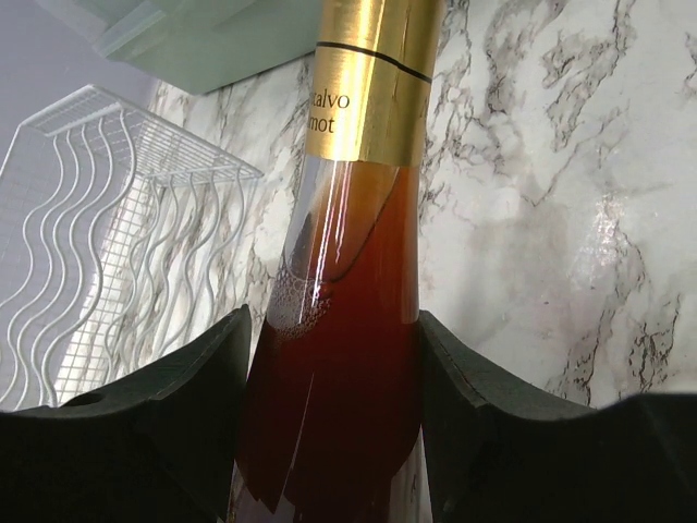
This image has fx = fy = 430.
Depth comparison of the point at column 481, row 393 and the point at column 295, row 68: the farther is the point at column 295, row 68.
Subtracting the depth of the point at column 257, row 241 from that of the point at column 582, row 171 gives -16 centimetres.
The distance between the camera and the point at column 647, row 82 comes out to 21 centimetres.
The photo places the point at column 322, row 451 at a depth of 10 centimetres.
